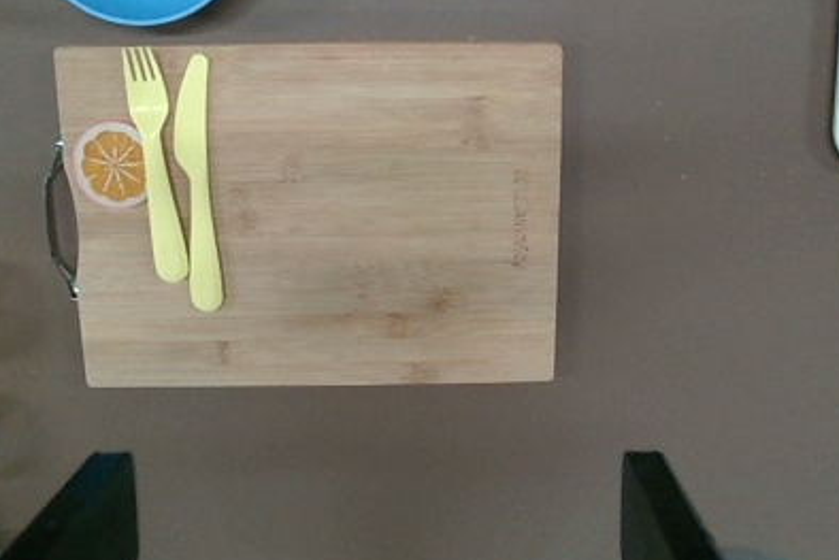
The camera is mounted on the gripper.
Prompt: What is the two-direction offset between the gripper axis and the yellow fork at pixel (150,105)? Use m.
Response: left 0.173 m, up 0.064 m

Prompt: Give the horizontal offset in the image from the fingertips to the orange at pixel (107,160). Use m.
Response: left 0.204 m

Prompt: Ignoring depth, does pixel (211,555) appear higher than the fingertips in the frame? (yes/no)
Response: no

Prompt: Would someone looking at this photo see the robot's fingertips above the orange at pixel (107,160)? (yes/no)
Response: no

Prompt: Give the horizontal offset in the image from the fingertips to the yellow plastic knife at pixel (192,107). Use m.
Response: left 0.146 m

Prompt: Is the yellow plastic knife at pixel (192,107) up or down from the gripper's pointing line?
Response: up

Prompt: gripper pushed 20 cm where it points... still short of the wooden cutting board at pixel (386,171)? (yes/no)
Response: yes

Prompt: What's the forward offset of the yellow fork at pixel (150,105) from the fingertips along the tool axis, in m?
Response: about 0.375 m

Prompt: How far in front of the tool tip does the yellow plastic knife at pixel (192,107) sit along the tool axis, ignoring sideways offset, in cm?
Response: about 37.8 cm

